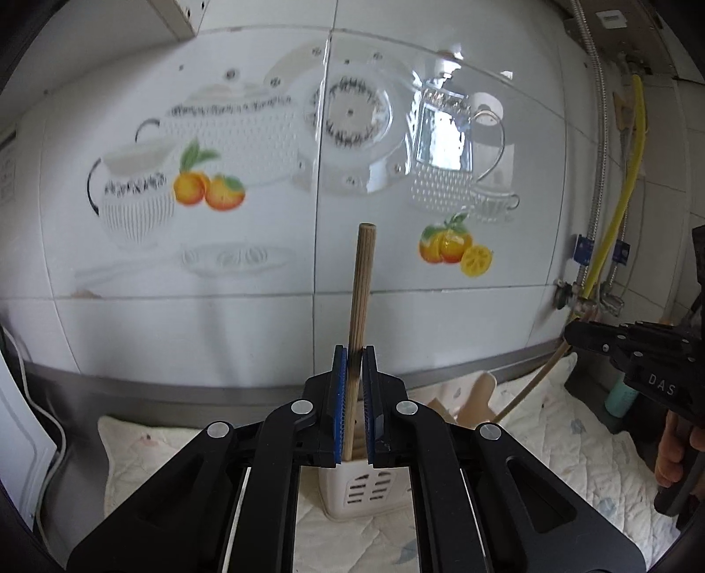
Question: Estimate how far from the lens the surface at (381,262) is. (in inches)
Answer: The depth is 9.9 inches.

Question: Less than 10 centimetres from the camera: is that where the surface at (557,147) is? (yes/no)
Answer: no

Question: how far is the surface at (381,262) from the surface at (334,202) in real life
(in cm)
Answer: Estimated: 7.1 centimetres.

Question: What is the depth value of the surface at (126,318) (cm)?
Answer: Maybe 20.3 centimetres.

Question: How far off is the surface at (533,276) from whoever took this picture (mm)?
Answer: Depth: 316 millimetres.

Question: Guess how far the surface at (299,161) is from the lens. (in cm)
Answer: It's roughly 20.1 centimetres from the lens.

